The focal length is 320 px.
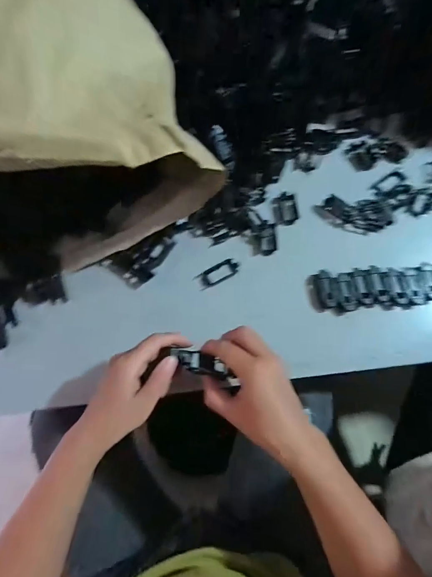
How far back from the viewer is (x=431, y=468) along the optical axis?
410mm

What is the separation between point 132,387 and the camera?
1.013 feet

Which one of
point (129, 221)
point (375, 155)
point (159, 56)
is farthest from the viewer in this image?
point (375, 155)

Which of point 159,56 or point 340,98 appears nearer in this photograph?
point 159,56

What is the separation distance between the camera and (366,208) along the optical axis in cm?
44.1

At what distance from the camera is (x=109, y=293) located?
42.5 cm

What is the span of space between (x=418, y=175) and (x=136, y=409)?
488mm

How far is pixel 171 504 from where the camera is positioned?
46.5cm

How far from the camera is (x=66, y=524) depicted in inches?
11.82

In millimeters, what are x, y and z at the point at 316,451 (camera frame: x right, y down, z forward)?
(90, 146, 285)

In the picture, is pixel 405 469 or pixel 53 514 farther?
pixel 405 469

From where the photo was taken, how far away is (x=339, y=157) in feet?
1.547

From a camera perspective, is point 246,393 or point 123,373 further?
point 123,373

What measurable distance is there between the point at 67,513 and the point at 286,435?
0.719 feet

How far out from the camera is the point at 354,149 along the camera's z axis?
1.565 feet

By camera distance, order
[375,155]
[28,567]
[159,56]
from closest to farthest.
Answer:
1. [28,567]
2. [159,56]
3. [375,155]

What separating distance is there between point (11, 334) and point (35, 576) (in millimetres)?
250

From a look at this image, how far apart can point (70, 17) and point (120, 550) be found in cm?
61.6

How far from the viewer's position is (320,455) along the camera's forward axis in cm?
28.6

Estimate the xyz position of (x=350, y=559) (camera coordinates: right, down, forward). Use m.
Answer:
(0.117, 0.236, 0.276)

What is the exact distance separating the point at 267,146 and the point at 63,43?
0.906 feet

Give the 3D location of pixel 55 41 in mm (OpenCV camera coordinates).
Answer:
(-142, -218, 281)

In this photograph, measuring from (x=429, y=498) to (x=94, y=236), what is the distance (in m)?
0.548
